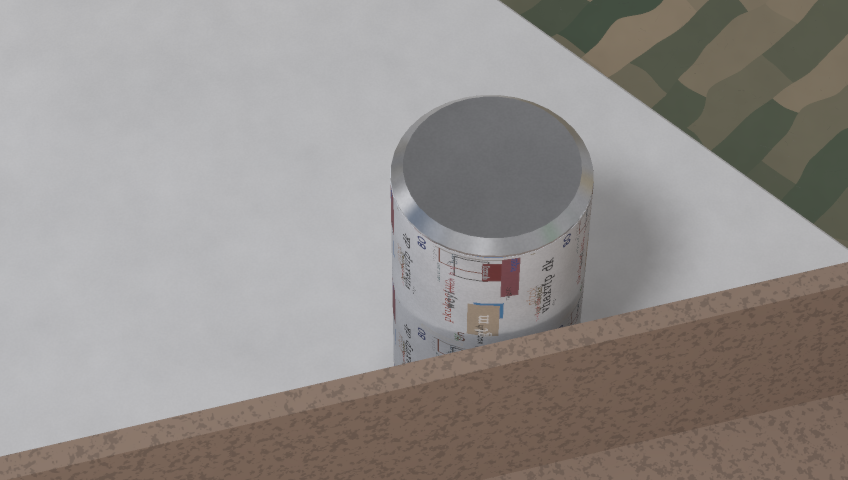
the spot at pixel (701, 242) depth = 89.8 cm
the can at (487, 226) distance from viewpoint = 75.1 cm
straight-line distance the can at (487, 226) to the spot at pixel (701, 242) = 17.0 cm
further back: the spot at pixel (52, 277) or the spot at pixel (809, 87) = the spot at pixel (809, 87)
depth of the spot at pixel (643, 126) = 93.1 cm
